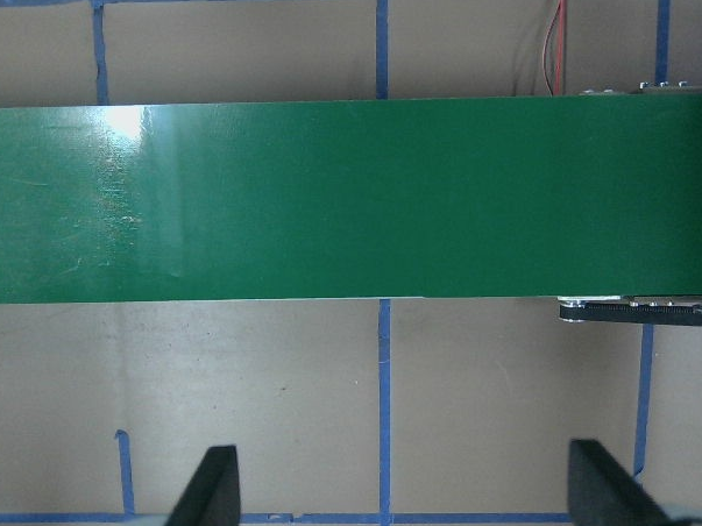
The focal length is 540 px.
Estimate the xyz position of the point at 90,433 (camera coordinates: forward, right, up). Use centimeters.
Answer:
(51.4, -24.5, -16.0)

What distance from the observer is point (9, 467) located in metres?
0.52

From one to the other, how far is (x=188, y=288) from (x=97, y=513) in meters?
0.28

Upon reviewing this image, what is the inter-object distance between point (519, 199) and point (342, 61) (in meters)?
0.19

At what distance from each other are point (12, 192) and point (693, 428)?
61.4 centimetres

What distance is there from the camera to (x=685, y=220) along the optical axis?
0.40 metres

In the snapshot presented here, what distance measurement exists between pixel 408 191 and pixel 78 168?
24.7 centimetres

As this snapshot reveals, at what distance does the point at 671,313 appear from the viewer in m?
0.42

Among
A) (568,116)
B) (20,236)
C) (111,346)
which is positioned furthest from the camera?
(111,346)

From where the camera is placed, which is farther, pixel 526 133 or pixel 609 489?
pixel 526 133

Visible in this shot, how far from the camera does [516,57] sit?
0.45 meters

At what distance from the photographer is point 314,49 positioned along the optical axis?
456 mm

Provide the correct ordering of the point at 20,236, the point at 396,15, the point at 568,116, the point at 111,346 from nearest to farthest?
the point at 568,116
the point at 20,236
the point at 396,15
the point at 111,346

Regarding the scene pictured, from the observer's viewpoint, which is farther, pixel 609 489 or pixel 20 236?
pixel 20 236

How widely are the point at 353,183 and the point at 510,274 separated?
0.14 metres

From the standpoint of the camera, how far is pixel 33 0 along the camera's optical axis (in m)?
0.46

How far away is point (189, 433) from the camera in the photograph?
1.676 ft

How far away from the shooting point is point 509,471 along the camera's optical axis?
1.662 ft

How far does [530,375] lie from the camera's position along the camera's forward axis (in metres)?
0.49

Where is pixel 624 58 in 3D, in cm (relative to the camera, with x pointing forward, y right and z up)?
(44.8, 23.0, 17.2)

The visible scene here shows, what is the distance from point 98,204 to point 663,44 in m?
0.47

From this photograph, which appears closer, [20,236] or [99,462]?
[20,236]

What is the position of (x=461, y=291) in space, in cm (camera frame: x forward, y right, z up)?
(40.9, 8.4, -2.2)
